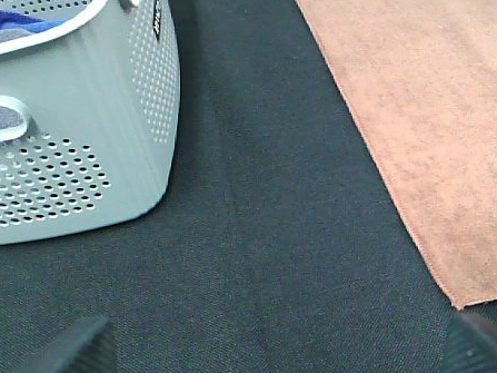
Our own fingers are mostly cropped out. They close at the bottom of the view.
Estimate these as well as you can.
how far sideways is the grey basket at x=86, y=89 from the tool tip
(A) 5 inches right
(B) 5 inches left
B
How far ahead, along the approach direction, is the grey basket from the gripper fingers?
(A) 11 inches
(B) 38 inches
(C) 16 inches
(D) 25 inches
A
